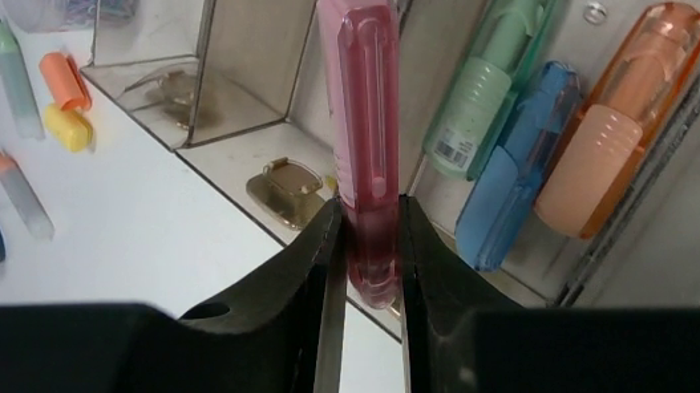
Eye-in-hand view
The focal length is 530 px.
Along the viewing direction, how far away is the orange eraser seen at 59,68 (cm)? Approximately 37.5 cm.
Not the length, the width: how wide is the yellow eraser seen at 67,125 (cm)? Something like 2.5 cm.
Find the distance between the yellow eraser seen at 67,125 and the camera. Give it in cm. Close to 38.1 cm.
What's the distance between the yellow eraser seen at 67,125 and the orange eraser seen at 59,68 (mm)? Somewhere around 42 mm.
